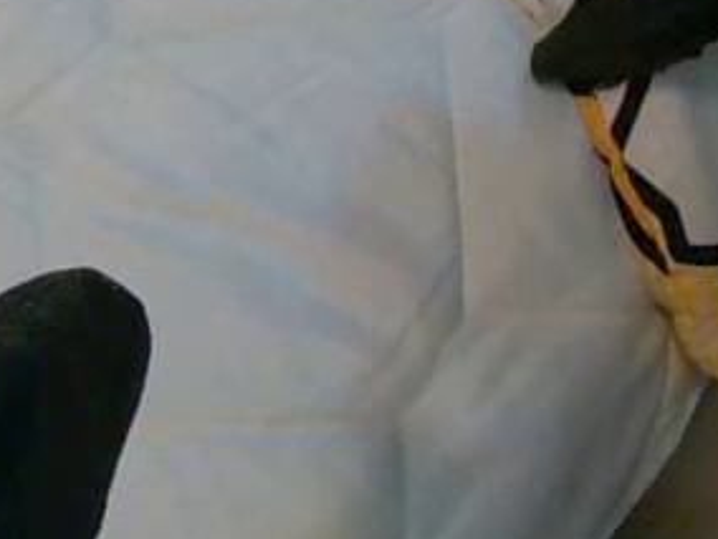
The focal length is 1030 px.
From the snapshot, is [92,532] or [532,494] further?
[532,494]

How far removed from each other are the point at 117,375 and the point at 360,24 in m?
0.218

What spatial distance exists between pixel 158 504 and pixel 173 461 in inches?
0.43

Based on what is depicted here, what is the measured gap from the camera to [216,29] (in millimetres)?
297

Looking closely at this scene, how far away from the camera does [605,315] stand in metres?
0.297

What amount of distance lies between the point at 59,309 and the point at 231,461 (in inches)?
7.02

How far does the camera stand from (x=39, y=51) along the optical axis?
11.79 inches

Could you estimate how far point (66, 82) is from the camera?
295 millimetres

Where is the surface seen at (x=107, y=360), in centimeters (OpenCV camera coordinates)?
(-2.2, 0.8, 9.2)

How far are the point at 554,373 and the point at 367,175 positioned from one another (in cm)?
7.6

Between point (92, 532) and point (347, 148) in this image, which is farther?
point (347, 148)

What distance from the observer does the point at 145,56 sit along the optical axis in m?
0.295

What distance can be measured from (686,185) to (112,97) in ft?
0.535

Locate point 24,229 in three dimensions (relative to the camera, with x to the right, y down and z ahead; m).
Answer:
(-0.090, -0.011, 0.280)

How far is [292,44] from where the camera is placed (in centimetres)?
29.5

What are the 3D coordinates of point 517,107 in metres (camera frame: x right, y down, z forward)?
(0.045, -0.046, 0.294)

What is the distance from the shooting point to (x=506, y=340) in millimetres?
284

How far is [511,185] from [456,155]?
0.018m

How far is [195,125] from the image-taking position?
287 millimetres

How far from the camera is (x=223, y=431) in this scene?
0.262 meters
